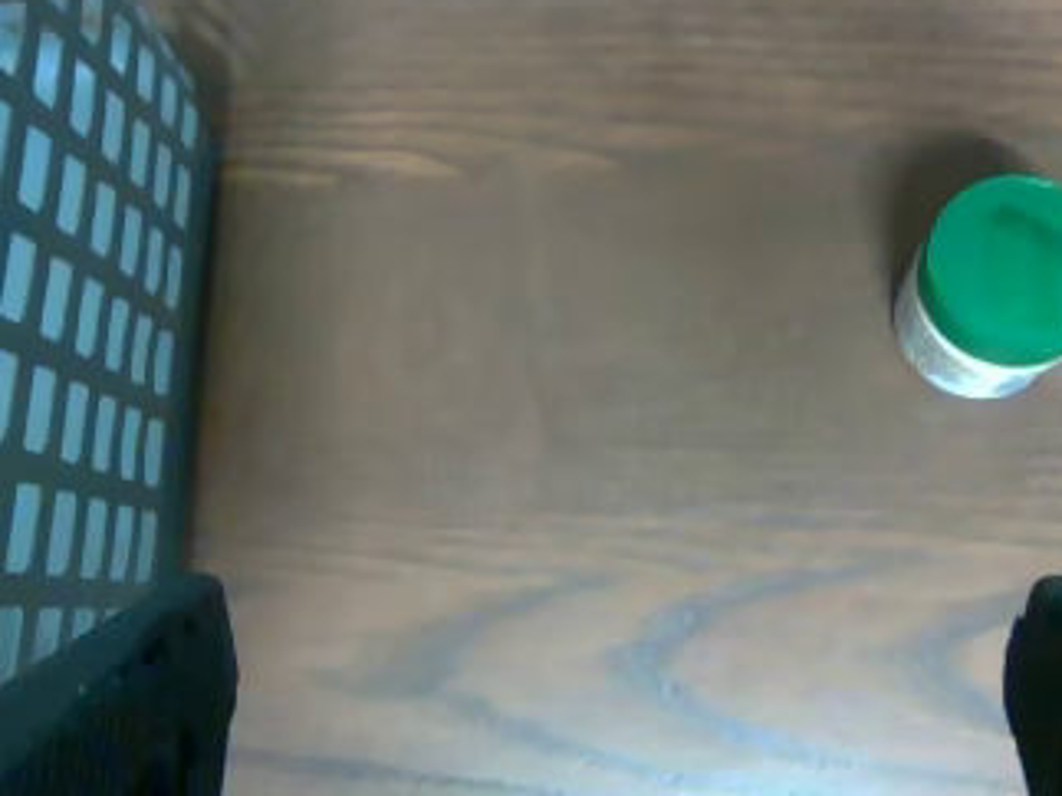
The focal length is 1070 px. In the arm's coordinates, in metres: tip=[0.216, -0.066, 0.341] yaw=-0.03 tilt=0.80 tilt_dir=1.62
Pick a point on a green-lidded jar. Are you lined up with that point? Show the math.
Green-lidded jar: at (1011, 284)
Where the gripper would land if lowered straight down: (679, 640)
Offset right in the picture ≈ 0.117 m
Offset up in the picture ≈ 0.117 m
Picture right, in the arm's axes = (cos(yaw), sin(yaw)) = (cos(-0.03), sin(-0.03)) = (1.000, -0.030)
Picture up, in the arm's axes = (-sin(yaw), cos(yaw)) = (0.030, 1.000)
Move = offset right · picture right + offset up · picture up = 0.117 · (1.000, -0.030) + 0.117 · (0.030, 1.000) = (0.121, 0.113) m
Target = tip + move = (0.216, -0.066) + (0.121, 0.113) = (0.337, 0.047) m
Length of the move = √(0.121² + 0.113²) = 0.166 m
Lined up (within 0.02 m)? 0.166 ≥ 0.02, so no
